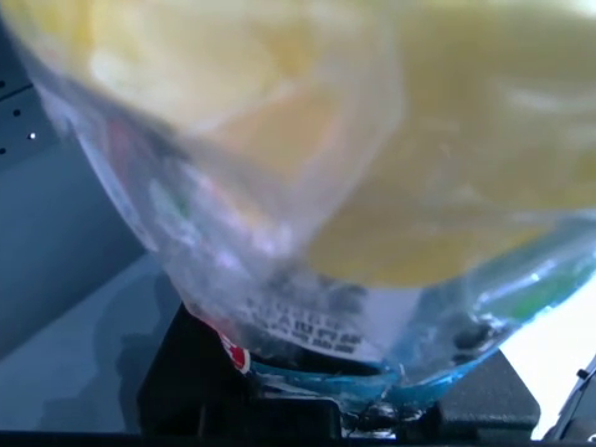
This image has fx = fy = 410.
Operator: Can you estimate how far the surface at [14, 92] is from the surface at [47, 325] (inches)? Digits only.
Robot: 7.1
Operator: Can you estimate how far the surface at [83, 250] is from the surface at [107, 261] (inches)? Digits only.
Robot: 0.8
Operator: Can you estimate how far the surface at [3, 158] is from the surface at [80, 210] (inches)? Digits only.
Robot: 3.2
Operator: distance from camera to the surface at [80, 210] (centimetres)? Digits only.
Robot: 29.5
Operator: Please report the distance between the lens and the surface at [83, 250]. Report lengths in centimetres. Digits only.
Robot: 27.5
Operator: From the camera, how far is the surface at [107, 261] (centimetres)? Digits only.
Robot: 27.3
